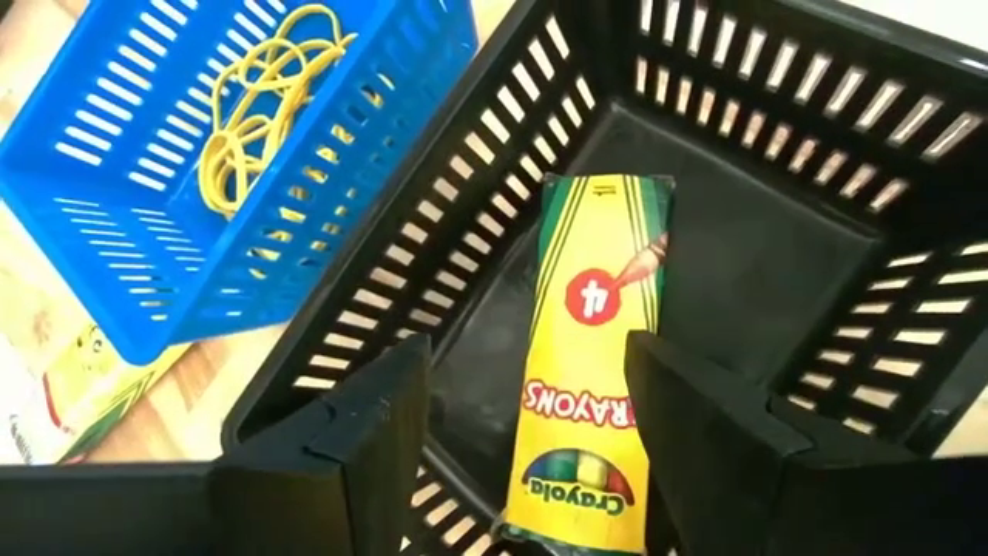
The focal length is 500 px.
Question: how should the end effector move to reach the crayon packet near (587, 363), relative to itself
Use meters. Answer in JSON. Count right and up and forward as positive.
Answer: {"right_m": 0.014, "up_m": -0.011, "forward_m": 0.017}

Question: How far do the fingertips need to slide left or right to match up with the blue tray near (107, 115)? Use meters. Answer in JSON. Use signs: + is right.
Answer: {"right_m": -0.153}

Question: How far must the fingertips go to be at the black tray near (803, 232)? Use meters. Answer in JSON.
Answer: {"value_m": 0.083}

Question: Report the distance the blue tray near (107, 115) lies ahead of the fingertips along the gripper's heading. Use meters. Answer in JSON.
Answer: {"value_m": 0.097}

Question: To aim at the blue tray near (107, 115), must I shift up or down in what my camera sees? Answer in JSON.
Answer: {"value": "up"}

